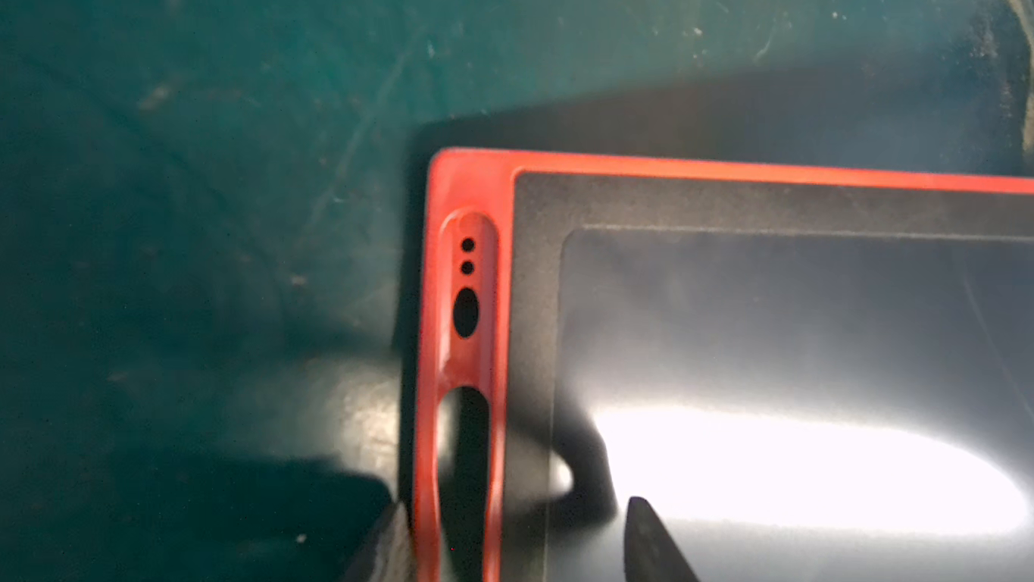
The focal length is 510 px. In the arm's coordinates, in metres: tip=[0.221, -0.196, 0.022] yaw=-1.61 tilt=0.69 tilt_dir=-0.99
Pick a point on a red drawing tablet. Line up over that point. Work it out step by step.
Red drawing tablet: at (902, 324)
Going straight down, the gripper lands at: (519, 506)
Gap right in the image ≈ 0.082 m
Gap up in the image ≈ 0.026 m
Image right, in the arm's axes = (cos(yaw), sin(yaw)) = (cos(-1.61), sin(-1.61)) = (-0.039, -0.999)
Image up, in the arm's axes = (-sin(yaw), cos(yaw)) = (0.999, -0.039)
Move = gap right × image right + gap up × image up = 0.082 × (-0.039, -0.999) + 0.026 × (0.999, -0.039) = (0.023, -0.083) m
Target = tip + move = (0.221, -0.196) + (0.023, -0.083) = (0.244, -0.279) m
Length of the move = √(0.023² + (-0.083)²) = 0.086 m
Lined up already (within 0.02 m)? 0.086 ≥ 0.02, so no
